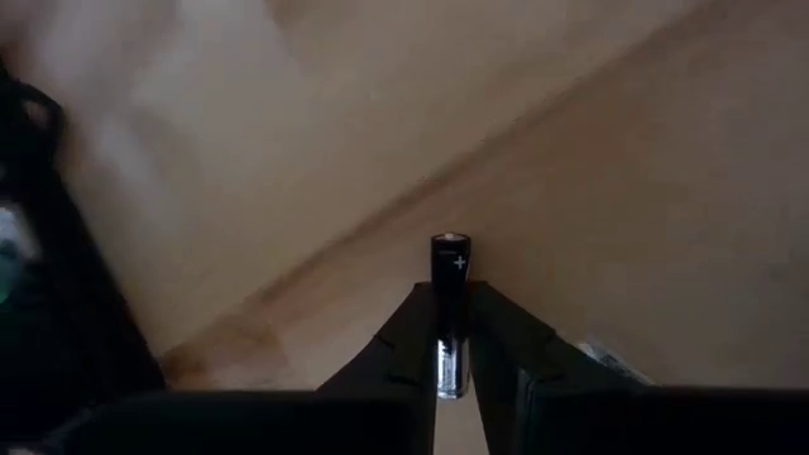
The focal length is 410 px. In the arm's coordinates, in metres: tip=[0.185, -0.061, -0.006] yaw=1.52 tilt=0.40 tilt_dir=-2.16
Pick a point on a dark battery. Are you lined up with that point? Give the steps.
Dark battery: at (450, 258)
Spot straight below the gripper: (450, 296)
Gap right in the image ≈ 0.001 m
Gap up in the image ≈ 0.013 m
Image right, in the arm's axes = (cos(yaw), sin(yaw)) = (cos(1.52), sin(1.52)) = (0.051, 0.999)
Image up, in the arm's axes = (-sin(yaw), cos(yaw)) = (-0.999, 0.051)
Move = gap right × image right + gap up × image up = 0.001 × (0.051, 0.999) + 0.013 × (-0.999, 0.051) = (-0.013, 0.002) m
Goal = tip + move = (0.185, -0.061) + (-0.013, 0.002) = (0.172, -0.059) m
Length of the move = √((-0.013)² + 0.002²) = 0.013 m
Lined up (within 0.02 m)? 0.013 < 0.02, so yes
